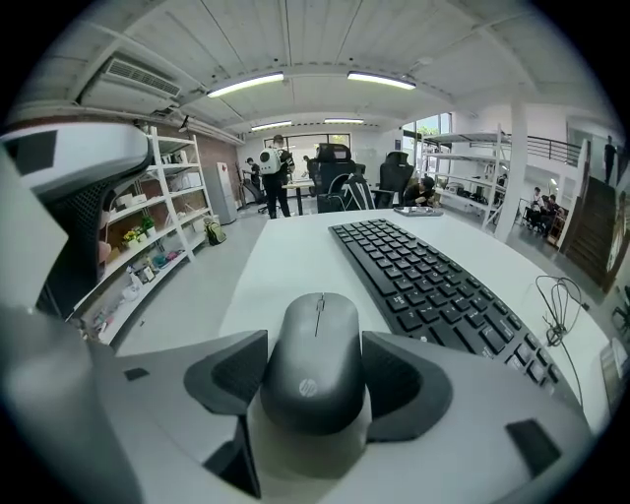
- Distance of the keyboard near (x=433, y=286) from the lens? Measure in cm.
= 12.4
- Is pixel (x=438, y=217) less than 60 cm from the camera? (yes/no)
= yes
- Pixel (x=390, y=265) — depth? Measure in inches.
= 6.3
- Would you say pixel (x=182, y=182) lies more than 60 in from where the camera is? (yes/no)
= yes
